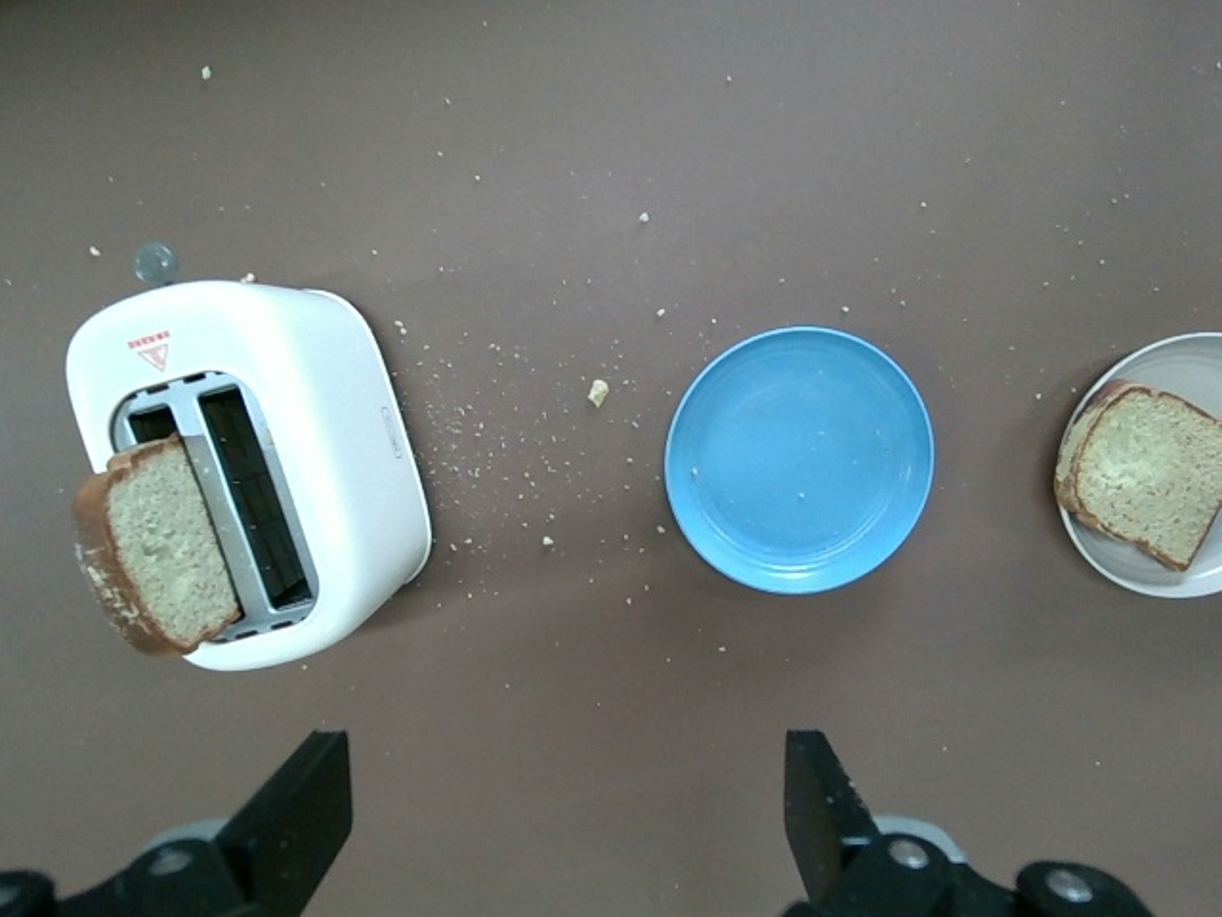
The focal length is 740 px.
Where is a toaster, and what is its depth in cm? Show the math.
Pixel: (270, 377)
Edges: (194, 283), (316, 649)
Size in pixels = √((316 − 194)² + (649 − 283)²) = 386 px
True size ≈ 21.3 cm
Depth = focal length × true size ÷ size in pixels = 740 × 21.3 ÷ 386 = 40.8 cm
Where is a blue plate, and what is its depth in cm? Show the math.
Pixel: (799, 444)
Edges: (665, 460), (932, 460)
Size in pixels = 932 − 665 = 267 px
True size ≈ 19.7 cm
Depth = focal length × true size ÷ size in pixels = 740 × 19.7 ÷ 267 = 54.6 cm
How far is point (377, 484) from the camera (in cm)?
47.3
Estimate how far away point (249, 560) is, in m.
0.419
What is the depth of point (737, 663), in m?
0.591
